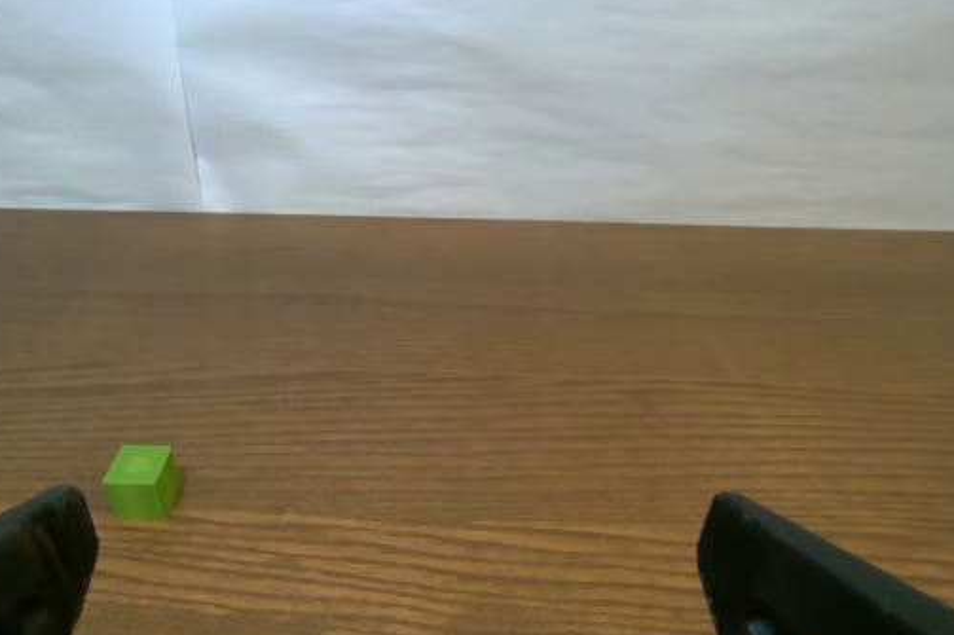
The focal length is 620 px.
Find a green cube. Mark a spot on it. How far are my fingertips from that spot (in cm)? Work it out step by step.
Where the fingertips would meet: pixel (395, 525), depth ≈ 9.9 cm
Green cube: pixel (141, 482), depth ≈ 29.5 cm
Ahead = object depth − fingertip depth = 29.5 − 9.9 = 19.6 cm
Right of the fingertips ≈ -12.1 cm
Down from the fingertips ≈ 4.0 cm
Total distance = √(ahead² + right² + down²) = √(19.6² + (-12.1)² + 4.0²) = 23.4 cm
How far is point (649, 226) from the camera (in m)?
0.62
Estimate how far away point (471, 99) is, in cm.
57.5
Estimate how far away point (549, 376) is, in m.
0.41
